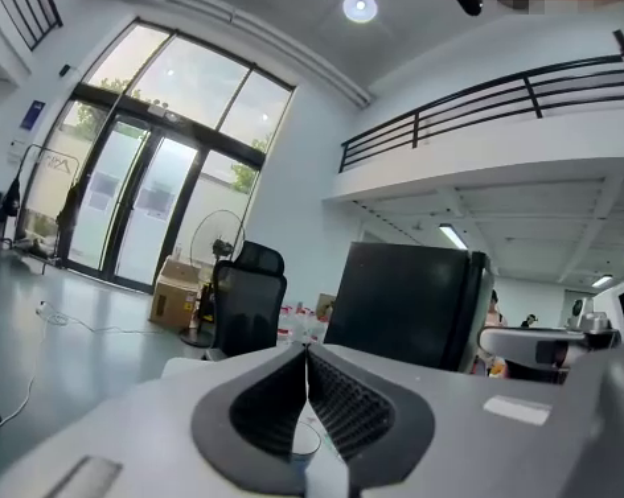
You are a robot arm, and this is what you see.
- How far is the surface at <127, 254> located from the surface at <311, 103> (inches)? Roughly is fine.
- around 156 in
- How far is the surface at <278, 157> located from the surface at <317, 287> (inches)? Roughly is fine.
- around 89 in
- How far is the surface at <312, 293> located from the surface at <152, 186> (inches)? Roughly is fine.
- around 119 in
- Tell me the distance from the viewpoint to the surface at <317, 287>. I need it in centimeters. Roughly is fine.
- around 342 cm
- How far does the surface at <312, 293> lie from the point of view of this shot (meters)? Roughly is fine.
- around 3.37 m
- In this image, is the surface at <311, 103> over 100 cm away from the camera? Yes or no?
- yes
